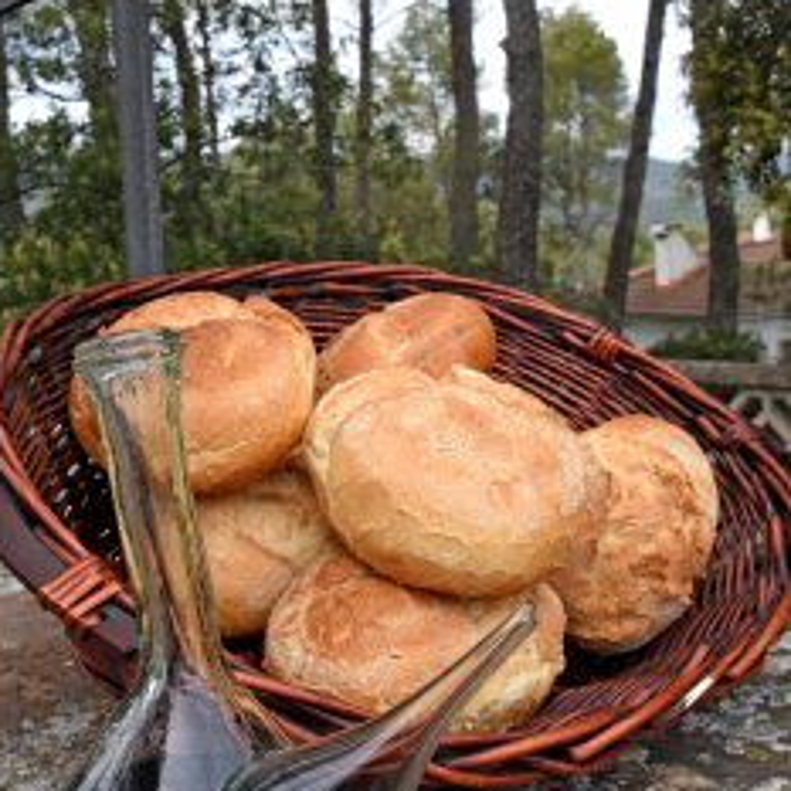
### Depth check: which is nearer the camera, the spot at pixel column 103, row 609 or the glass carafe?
The glass carafe

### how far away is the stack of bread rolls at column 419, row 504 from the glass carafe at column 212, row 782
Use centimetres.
About 19.2 cm

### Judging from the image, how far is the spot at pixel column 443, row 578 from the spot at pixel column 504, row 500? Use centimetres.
About 4.7 cm

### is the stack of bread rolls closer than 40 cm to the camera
No

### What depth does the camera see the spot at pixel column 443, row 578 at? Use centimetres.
About 84.0 cm

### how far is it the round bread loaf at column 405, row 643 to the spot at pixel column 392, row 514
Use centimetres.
About 6.1 cm

